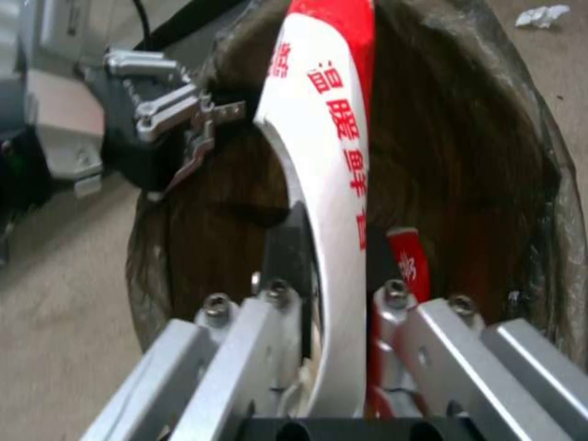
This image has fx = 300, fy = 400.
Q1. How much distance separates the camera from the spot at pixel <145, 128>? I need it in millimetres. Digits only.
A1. 206

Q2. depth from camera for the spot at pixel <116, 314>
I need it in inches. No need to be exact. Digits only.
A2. 26

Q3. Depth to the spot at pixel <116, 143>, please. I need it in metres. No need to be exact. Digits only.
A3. 0.20

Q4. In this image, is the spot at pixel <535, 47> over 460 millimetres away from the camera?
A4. Yes

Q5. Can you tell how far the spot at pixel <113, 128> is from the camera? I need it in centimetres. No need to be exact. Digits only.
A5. 20

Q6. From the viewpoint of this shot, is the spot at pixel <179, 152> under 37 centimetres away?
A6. Yes

